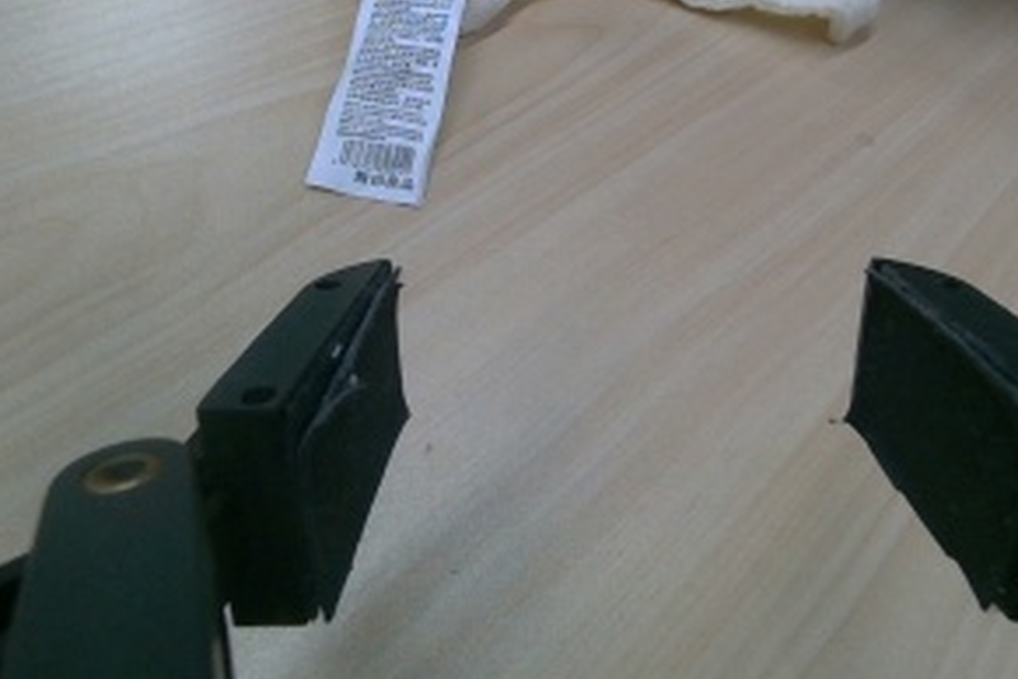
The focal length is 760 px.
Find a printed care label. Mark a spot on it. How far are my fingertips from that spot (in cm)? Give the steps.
Where the fingertips would meet: pixel (621, 313), depth ≈ 11.4 cm
Printed care label: pixel (372, 155), depth ≈ 19.6 cm
Ahead = object depth − fingertip depth = 19.6 − 11.4 = 8.2 cm
Right of the fingertips ≈ -5.7 cm
Down from the fingertips ≈ -3.5 cm
Total distance = √(ahead² + right² + down²) = √(8.2² + (-5.7)² + (-3.5)²) = 10.6 cm
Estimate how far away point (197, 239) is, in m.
0.174
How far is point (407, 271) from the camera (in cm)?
18.1
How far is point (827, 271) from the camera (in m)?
0.209
